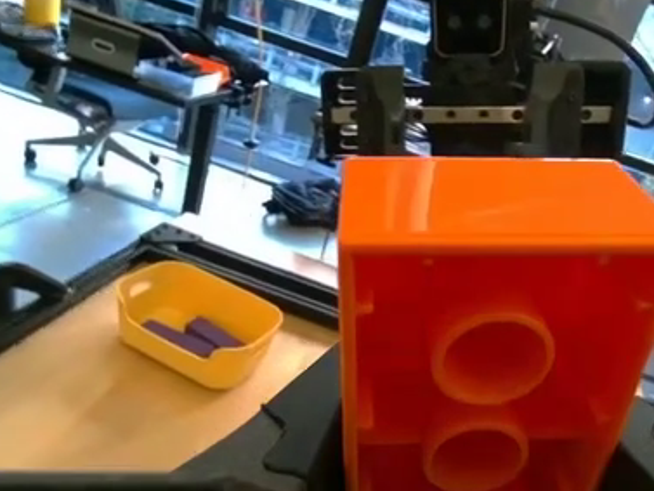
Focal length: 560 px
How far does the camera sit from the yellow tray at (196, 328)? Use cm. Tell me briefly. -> The depth of the yellow tray at (196, 328) is 59.8cm.
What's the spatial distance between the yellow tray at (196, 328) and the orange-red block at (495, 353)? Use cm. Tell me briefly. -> The yellow tray at (196, 328) and the orange-red block at (495, 353) are 56.2cm apart.
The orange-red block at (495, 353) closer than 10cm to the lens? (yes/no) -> yes
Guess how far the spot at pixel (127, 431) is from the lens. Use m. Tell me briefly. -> Along the camera's viewing axis, the spot at pixel (127, 431) is 0.489m out.
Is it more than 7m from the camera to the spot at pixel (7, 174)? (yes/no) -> no
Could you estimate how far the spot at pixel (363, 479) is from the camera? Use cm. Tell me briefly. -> The camera sees the spot at pixel (363, 479) at a depth of 7.1cm.
